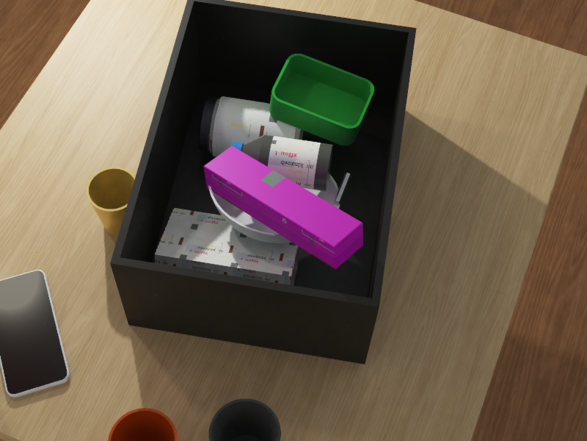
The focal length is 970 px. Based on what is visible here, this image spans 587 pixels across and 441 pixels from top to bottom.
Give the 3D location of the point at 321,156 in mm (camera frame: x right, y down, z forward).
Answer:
(33, -78, 1172)

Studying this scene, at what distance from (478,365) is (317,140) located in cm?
38.6

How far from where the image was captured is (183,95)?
4.231 feet

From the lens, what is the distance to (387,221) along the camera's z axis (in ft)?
3.615

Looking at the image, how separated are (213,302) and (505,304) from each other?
389mm

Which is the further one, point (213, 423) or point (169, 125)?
point (169, 125)

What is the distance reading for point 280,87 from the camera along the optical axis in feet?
4.203

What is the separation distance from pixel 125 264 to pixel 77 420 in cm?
22.0

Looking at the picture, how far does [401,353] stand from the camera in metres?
1.205

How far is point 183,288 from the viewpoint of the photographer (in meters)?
1.091

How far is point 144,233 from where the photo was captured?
1.181 meters

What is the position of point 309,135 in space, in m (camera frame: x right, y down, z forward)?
(0.022, -0.119, 1.360)

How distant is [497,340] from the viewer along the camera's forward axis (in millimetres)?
1217

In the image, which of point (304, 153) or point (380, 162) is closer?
point (304, 153)

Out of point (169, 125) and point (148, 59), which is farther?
point (148, 59)

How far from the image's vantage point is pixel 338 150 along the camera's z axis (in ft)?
4.427

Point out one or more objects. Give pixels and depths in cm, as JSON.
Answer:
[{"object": "bottle", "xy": [293, 159], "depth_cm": 117.2}, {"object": "tray", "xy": [321, 99], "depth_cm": 128.7}, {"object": "phone", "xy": [29, 336], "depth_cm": 119.4}]

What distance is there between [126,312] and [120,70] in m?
0.408
